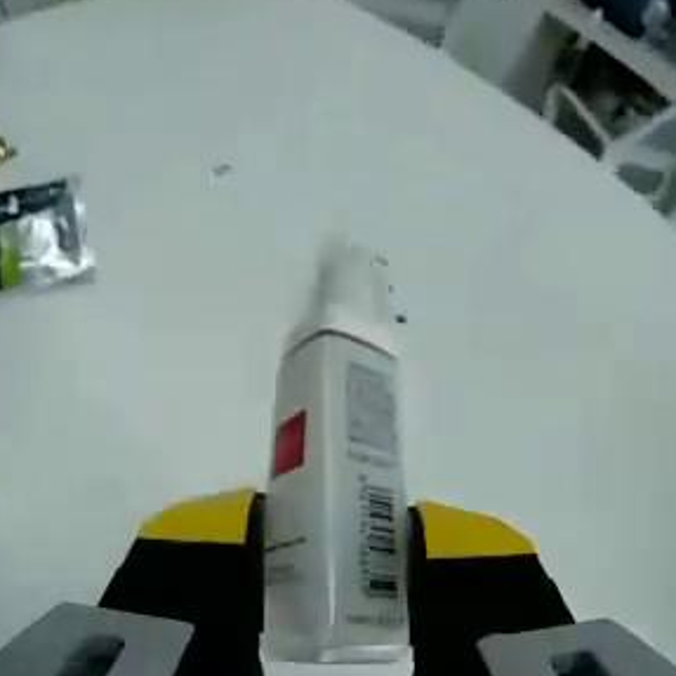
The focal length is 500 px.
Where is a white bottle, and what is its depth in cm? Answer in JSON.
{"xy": [338, 505], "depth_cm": 9.3}
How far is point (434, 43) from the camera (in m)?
1.77
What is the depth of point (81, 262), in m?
0.36
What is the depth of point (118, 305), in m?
0.35
